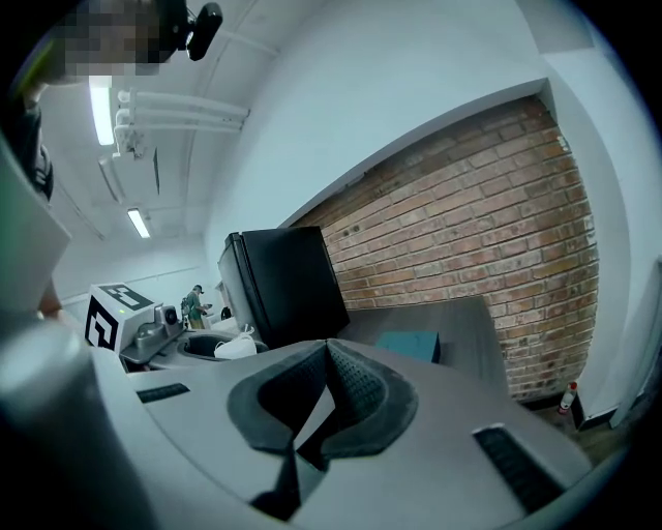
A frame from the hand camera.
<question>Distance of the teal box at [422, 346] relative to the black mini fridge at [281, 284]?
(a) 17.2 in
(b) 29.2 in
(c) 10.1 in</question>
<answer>(a)</answer>
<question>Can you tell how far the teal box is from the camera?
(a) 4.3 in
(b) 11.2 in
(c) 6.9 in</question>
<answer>(b)</answer>
